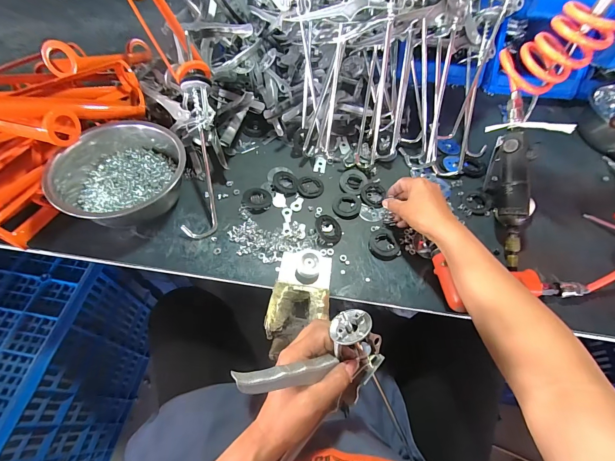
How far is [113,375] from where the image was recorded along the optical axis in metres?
0.780

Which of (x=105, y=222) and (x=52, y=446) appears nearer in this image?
(x=105, y=222)

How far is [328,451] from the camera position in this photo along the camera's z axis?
0.299 meters

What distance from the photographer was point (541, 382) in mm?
307

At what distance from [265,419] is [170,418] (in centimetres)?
24.6

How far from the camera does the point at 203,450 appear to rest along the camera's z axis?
1.358 ft

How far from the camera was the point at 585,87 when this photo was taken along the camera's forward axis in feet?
2.286

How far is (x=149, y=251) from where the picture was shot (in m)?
0.458

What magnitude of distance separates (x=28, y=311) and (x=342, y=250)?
0.608 meters

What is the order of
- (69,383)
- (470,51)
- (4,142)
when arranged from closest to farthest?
(4,142) < (470,51) < (69,383)

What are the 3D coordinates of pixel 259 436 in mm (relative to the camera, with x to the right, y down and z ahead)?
(-44, 192, 285)

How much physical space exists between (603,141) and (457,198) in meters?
0.383

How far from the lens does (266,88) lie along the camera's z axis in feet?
1.820

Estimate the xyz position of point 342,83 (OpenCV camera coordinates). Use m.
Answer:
(0.072, -0.300, 0.625)

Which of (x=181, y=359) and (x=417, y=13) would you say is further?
(x=181, y=359)

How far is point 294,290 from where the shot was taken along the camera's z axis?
0.409 metres

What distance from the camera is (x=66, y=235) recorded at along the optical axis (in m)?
0.463

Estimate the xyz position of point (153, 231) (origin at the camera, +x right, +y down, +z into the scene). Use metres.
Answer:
(-0.238, 0.001, 0.476)

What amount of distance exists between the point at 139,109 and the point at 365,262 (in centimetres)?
45.2

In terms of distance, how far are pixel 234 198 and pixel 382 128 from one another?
337 mm

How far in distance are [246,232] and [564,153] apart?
2.286 feet

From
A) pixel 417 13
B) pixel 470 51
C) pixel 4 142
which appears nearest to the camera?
pixel 417 13

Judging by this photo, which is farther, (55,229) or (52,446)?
(52,446)
